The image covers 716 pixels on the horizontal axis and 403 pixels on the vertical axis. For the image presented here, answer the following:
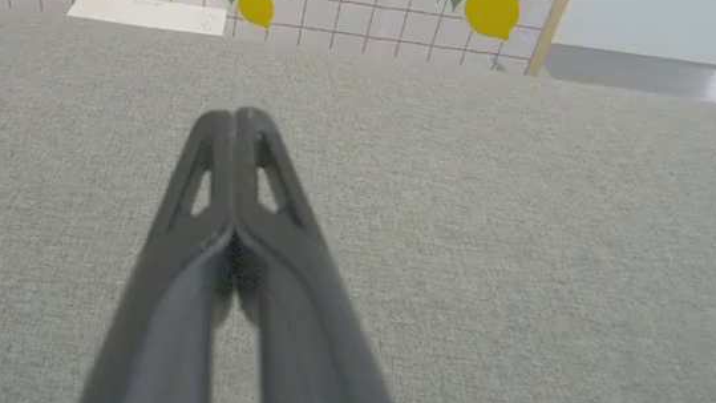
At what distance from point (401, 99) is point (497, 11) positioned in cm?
62.0

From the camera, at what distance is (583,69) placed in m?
1.251

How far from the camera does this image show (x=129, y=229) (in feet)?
0.874

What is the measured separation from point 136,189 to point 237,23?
0.698 meters

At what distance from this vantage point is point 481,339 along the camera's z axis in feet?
0.893

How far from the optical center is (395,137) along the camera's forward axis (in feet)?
1.195

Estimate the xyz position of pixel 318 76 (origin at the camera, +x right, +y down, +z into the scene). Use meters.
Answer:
(-0.024, -0.077, 0.404)

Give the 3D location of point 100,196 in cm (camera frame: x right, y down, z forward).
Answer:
(-11.3, -0.1, 27.7)

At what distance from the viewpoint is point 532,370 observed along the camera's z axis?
0.268 metres

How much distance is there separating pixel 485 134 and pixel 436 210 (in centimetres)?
8.4

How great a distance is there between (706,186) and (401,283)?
20.3cm

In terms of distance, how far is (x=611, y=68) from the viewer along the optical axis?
1254 mm

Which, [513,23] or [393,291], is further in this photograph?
[513,23]

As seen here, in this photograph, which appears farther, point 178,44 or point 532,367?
point 178,44

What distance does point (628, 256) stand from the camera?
331mm

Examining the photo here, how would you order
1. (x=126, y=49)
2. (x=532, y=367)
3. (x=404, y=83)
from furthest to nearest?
(x=404, y=83)
(x=126, y=49)
(x=532, y=367)

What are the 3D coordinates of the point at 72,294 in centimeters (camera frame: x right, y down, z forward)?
(-10.6, 3.6, 23.8)

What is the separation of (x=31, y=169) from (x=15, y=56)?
0.114 m

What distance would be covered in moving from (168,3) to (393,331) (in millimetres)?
774

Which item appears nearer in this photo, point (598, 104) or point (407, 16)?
point (598, 104)

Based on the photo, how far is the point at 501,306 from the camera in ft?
0.943

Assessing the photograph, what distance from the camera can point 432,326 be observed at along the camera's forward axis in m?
0.271

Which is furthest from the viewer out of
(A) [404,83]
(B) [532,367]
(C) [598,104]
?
(C) [598,104]
